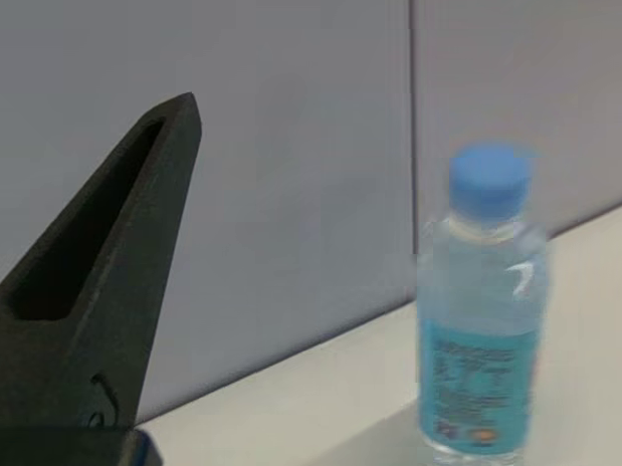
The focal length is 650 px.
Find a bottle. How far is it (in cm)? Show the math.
Position in the image: (480, 267)
Edge pixels: (417, 311), (543, 311)
Apparent size = 543 − 417 = 126 px
Actual size ≈ 5.4 cm
Distance = focal length × actual size / apparent size = 650 × 5.4 / 126 = 27.9 cm
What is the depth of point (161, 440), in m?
0.355
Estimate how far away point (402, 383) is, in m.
0.383
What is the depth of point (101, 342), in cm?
7.7
